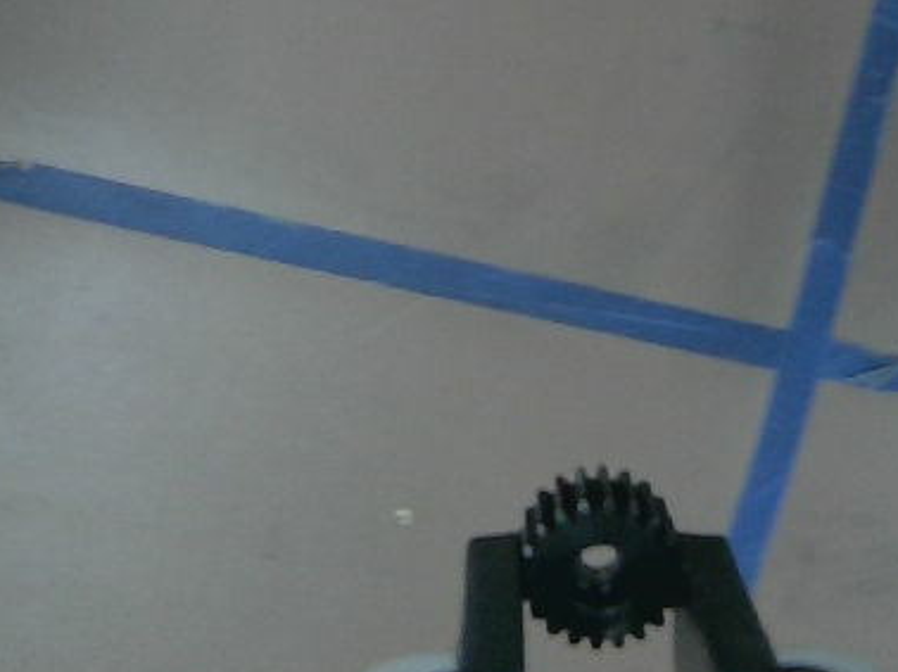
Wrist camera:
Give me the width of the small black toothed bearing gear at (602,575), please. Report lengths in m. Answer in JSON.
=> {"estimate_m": 0.020}
